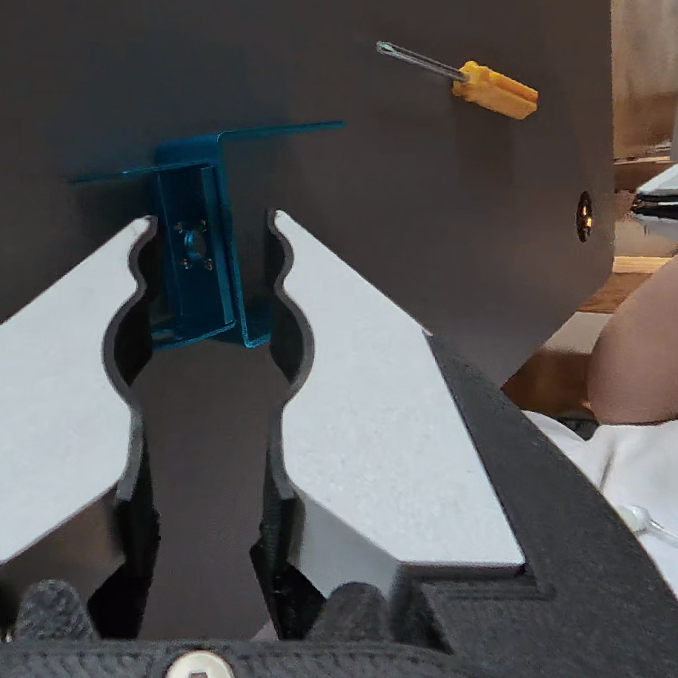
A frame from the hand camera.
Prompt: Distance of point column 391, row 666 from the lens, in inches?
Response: It's 2.2in away.

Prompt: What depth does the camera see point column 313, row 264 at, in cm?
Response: About 11.3cm.

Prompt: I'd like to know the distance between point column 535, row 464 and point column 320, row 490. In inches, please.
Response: approx 1.1in

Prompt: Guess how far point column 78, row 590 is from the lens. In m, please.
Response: It's 0.071m away.

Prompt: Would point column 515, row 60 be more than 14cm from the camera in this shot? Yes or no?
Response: yes

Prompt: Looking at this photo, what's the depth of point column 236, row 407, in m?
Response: About 0.191m.

